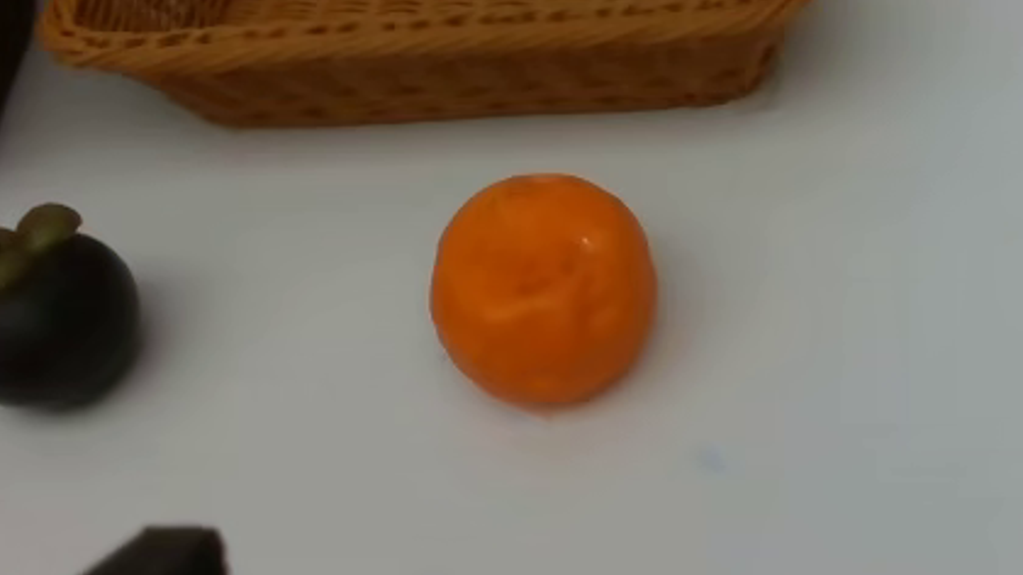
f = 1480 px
The estimated width of the orange is 2.7 inches.
